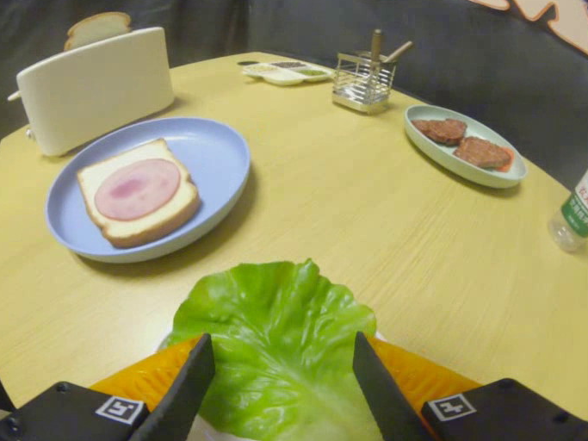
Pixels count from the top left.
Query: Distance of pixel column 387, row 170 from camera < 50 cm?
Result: yes
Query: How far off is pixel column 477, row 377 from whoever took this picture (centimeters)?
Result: Looks like 14.9 cm.
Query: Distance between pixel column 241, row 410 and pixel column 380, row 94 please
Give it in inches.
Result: My estimate is 18.9 in.
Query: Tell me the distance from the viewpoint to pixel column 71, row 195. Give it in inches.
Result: The depth is 8.8 in.
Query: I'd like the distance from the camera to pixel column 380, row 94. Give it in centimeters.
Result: Looks like 40.1 cm.
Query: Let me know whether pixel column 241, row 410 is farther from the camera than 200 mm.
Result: no
